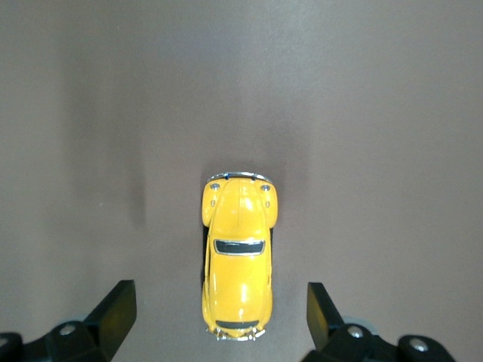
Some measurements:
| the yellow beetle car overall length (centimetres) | 10.2 |
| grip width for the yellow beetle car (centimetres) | 3.7 |
